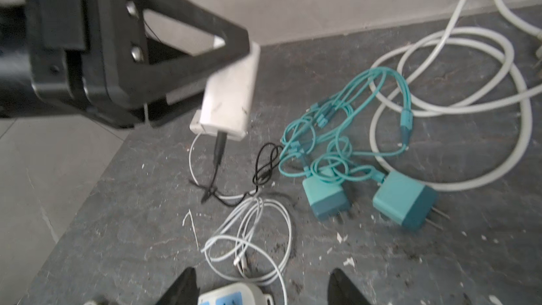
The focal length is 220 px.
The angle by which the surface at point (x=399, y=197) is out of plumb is 90 degrees.
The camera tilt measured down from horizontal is 50 degrees.
